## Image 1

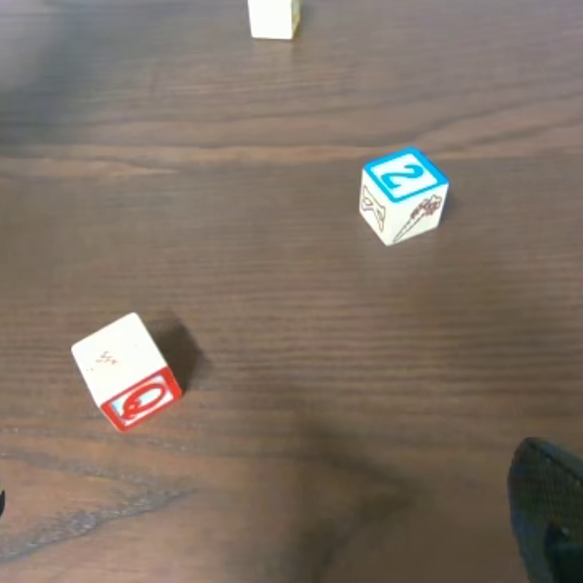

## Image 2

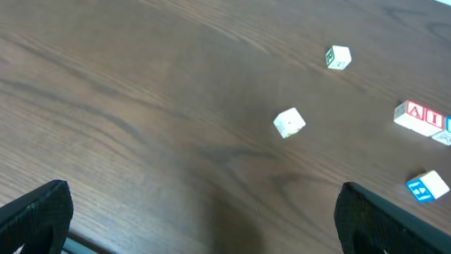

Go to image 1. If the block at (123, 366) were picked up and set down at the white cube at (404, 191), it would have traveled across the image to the right.
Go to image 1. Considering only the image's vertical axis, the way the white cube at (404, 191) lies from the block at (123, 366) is up.
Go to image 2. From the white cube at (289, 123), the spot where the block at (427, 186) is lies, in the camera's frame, 18.4 centimetres to the right, 8.5 centimetres down and 2.9 centimetres back.
